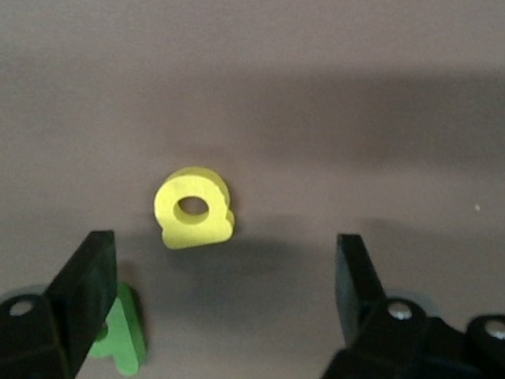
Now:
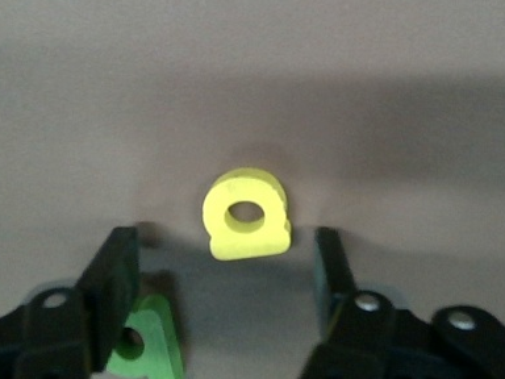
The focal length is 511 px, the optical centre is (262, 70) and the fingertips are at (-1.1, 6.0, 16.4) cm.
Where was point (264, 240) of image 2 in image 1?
[210, 230]
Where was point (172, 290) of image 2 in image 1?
[132, 277]
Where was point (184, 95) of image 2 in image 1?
[136, 104]
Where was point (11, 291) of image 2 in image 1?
out of view
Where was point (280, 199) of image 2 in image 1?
[222, 194]
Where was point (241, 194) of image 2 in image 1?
[188, 190]
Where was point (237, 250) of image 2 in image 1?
[186, 240]
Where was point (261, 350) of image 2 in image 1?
[214, 329]
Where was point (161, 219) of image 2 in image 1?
[118, 213]
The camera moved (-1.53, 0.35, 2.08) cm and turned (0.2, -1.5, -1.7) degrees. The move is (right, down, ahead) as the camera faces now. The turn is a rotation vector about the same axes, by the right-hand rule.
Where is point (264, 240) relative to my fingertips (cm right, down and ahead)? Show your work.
Same point in image 1: (210, 230)
Lens distortion: small
With the camera's turn undone = (210, 230) rotated by (-0.2, 1.5, 1.7) degrees = (219, 230)
Parallax in x = 219 - 264 = -45 px
Pixels from centre = 219 - 262 = -43 px
Depth = (focal length * move right - pixels from centre * move ahead) / parallax = (511 * (-1.53) - (-43) * 2.08) / (-45) = (-781.83 - (-89.44)) / (-45) = -692.39 / (-45) = 15.4 cm
Right of the camera = (x - centre x) * depth / focal length = (264 - 262) * 15.4 / 511 = 0.1 cm
Down from the camera = (y - centre y) * depth / focal length = (240 - 70) * 15.4 / 511 = 5.1 cm
From the fingertips = (right, down, depth) - fingertips = (0.1, 5.1, 15.4) - (-1.1, 6.0, 16.4) = (1.2, -0.9, -1.0) cm
Would closing now pinch that exact spot? yes
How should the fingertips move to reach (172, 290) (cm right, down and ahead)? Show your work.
Same point in image 1: (132, 277)
Lens distortion: small
With the camera's turn undone = (132, 277) rotated by (-0.2, 1.5, 1.7) degrees = (140, 274)
Parallax in x = 140 - 172 = -32 px
Pixels from centre = 140 - 262 = -122 px
Depth = (focal length * move right - pixels from centre * move ahead) / parallax = (511 * (-1.53) - (-122) * 2.08) / (-32) = (-781.83 - (-253.76)) / (-32) = -528.07 / (-32) = 16.5 cm
Right of the camera = (x - centre x) * depth / focal length = (172 - 262) * 16.5 / 511 = -2.9 cm
Down from the camera = (y - centre y) * depth / focal length = (290 - 70) * 16.5 / 511 = 7.1 cm
From the fingertips = (right, down, depth) - fingertips = (-2.9, 7.1, 16.5) - (-1.1, 6.0, 16.4) = (-1.8, 1.1, 0.1) cm
Would closing now pinch that exact spot? maybe
